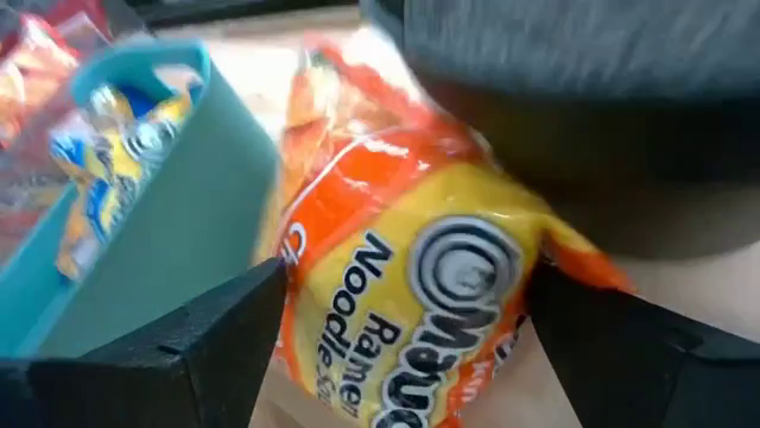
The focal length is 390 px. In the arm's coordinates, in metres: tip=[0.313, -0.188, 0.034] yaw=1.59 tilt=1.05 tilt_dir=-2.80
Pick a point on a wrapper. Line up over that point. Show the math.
Wrapper: pixel (355, 189)
Spot straight below the gripper: (418, 281)
Offset right in the image ≈ -0.002 m
Offset up in the image ≈ 0.012 m
Image right, in the arm's axes = (cos(yaw), sin(yaw)) = (cos(1.59), sin(1.59)) = (-0.019, 1.000)
Image up, in the arm's axes = (-sin(yaw), cos(yaw)) = (-1.000, -0.019)
Move = offset right · image right + offset up · image up = -0.002 · (-0.019, 1.000) + 0.012 · (-1.000, -0.019) = (-0.012, -0.002) m
New position = tip + move = (0.313, -0.188) + (-0.012, -0.002) = (0.301, -0.190) m
Length of the move = √((-0.012)² + (-0.002)²) = 0.012 m
Lined up already (within 0.02 m)? 0.012 < 0.02, so yes
